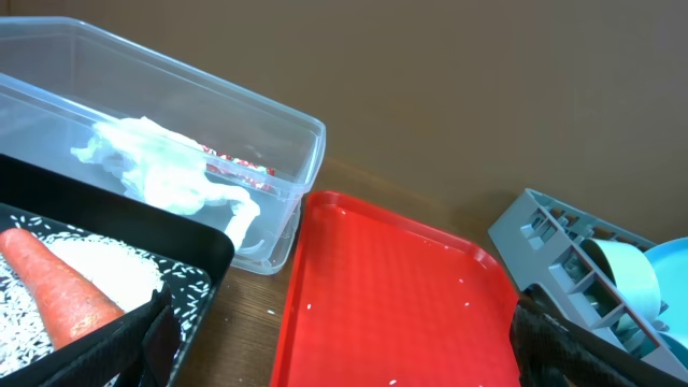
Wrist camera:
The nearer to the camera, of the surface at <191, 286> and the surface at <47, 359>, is the surface at <47, 359>.
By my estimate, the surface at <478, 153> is 0.602 meters from the camera.
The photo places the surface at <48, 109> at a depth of 0.254 meters.
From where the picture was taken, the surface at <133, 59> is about 0.402 meters away.
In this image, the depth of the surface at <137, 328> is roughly 0.078 meters.
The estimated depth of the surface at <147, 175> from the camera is 0.328 meters.
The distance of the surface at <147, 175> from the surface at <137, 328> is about 0.289 meters.
